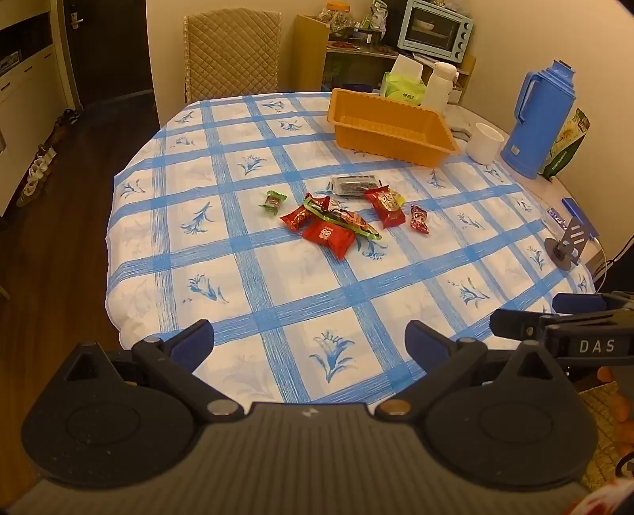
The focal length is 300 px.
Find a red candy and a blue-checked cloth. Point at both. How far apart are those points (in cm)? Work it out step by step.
Red candy: pixel (333, 237), depth ≈ 38.7 cm
Blue-checked cloth: pixel (307, 326), depth ≈ 32.9 cm
Gap in the image plane ≈ 10.9 cm
Depth gap = 38.7 - 32.9 = 5.8 cm
Distance = √(gap in the image plane² + depth gap²) = √(10.9² + 5.8²) = 12.3 cm
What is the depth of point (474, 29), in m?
1.080
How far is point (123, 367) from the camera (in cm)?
8.0
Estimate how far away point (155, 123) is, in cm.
199.2
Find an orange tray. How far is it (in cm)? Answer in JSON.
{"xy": [395, 122], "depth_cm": 66.4}
